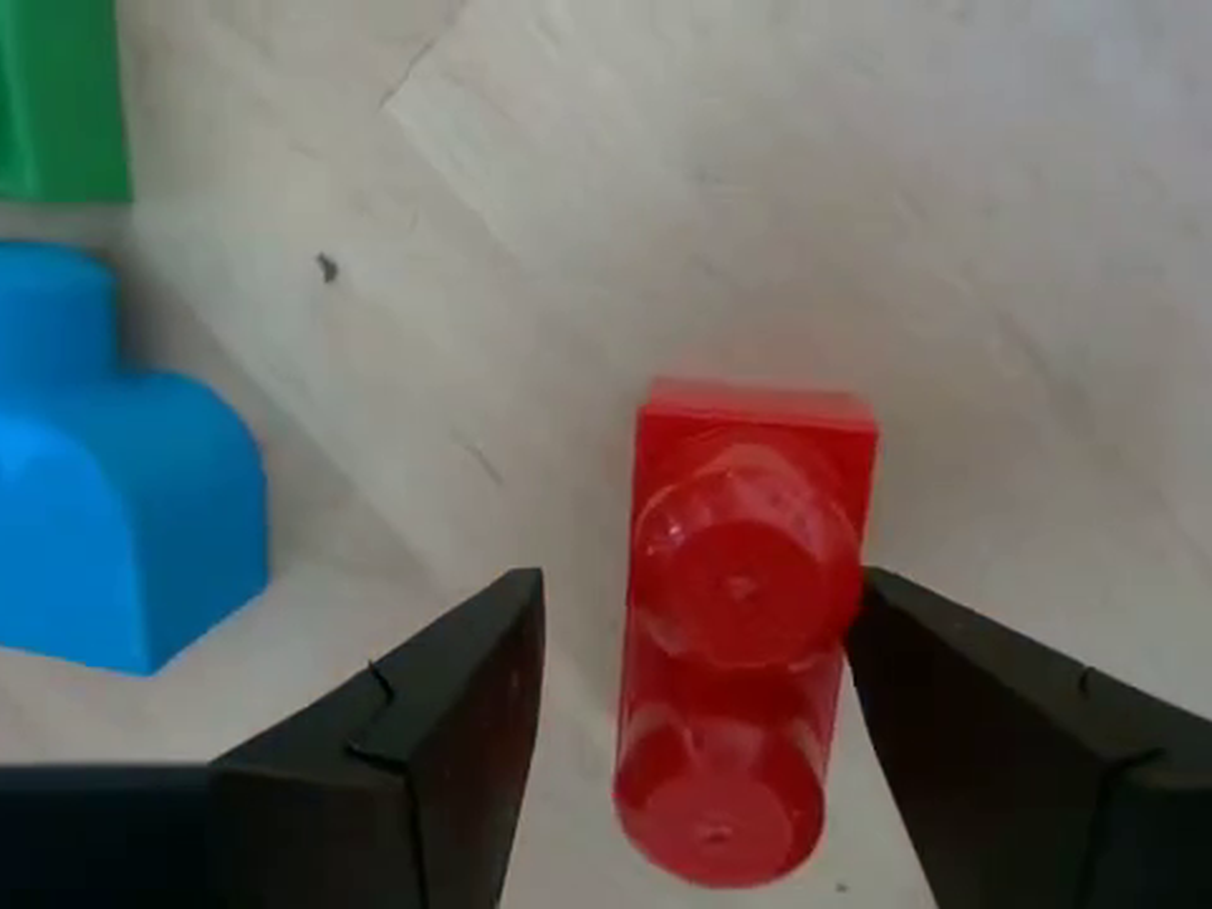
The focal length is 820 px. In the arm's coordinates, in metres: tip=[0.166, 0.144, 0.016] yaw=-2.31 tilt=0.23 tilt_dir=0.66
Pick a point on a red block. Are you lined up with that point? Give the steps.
Red block: at (743, 629)
Going straight down, the gripper lands at: (692, 598)
Gap right in the picture ≈ 0.008 m
Gap up in the picture ≈ 0.007 m (as if seen from straight overhead; perspective puts the point's pixel below the landing spot)
Picture right, in the arm's axes = (cos(yaw), sin(yaw)) = (cos(-2.31), sin(-2.31)) = (-0.674, -0.739)
Picture up, in the arm's axes = (-sin(yaw), cos(yaw)) = (0.739, -0.674)
Move = gap right × picture right + gap up × picture up = 0.008 × (-0.674, -0.739) + 0.007 × (0.739, -0.674) = (0.000, -0.011) m
Goal = tip + move = (0.166, 0.144) + (0.000, -0.011) = (0.166, 0.133) m
Distance to move = √(0.000² + (-0.011)²) = 0.011 m
Lined up (within 0.02 m)? 0.011 < 0.02, so yes
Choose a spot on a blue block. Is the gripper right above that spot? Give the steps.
Blue block: at (31, 516)
Going straight down, the gripper lands at: (692, 598)
Gap right in the picture ≈ -0.087 m
Gap up in the picture ≈ 0.010 m
Picture right, in the arm's axes = (cos(yaw), sin(yaw)) = (cos(-2.31), sin(-2.31)) = (-0.674, -0.739)
Picture up, in the arm's axes = (-sin(yaw), cos(yaw)) = (0.739, -0.674)
Move = gap right × picture right + gap up × picture up = -0.087 × (-0.674, -0.739) + 0.010 × (0.739, -0.674) = (0.066, 0.058) m
Goal = tip + move = (0.166, 0.144) + (0.066, 0.058) = (0.232, 0.202) m
Distance to move = √(0.066² + 0.058²) = 0.088 m
Lined up (within 0.02 m)? 0.088 ≥ 0.02, so no
